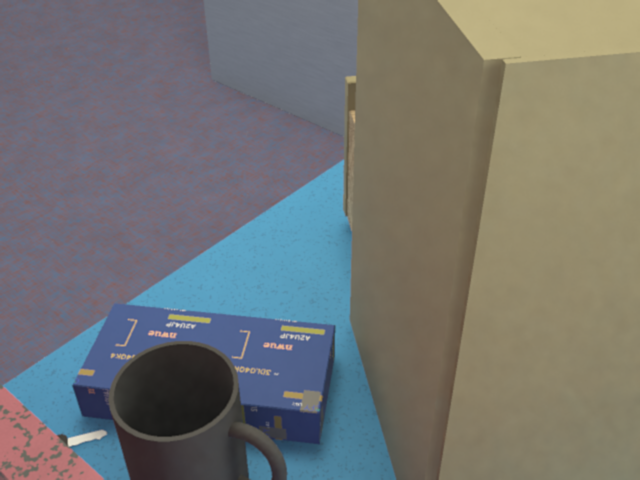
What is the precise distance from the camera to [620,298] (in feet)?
1.22

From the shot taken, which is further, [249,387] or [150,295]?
[150,295]

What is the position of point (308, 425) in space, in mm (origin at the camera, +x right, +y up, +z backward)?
(-8, -134, -545)

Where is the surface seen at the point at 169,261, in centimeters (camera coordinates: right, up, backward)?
(-33.4, -4.8, -167.4)

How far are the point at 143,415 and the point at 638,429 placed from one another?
319 mm

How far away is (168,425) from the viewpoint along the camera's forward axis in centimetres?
54.6

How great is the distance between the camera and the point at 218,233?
68.92 inches

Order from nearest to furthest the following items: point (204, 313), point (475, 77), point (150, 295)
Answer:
1. point (475, 77)
2. point (204, 313)
3. point (150, 295)

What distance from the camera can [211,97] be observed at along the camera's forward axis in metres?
2.26

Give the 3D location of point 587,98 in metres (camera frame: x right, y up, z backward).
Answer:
(0.104, 0.055, -0.294)

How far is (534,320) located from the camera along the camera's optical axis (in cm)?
37.1

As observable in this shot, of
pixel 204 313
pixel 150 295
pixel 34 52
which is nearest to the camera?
pixel 204 313

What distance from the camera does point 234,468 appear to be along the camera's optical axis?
0.49 metres

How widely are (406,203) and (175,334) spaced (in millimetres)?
258

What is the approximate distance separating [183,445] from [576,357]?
0.23 m

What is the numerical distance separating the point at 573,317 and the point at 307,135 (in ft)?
5.75

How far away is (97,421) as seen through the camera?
0.58 meters

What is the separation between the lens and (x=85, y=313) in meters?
1.55

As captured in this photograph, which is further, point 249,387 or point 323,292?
point 323,292

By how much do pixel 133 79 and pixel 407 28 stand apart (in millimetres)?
2112

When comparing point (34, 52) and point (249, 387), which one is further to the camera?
point (34, 52)

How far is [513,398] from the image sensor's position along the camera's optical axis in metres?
0.41

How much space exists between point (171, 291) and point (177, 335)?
10.2 cm
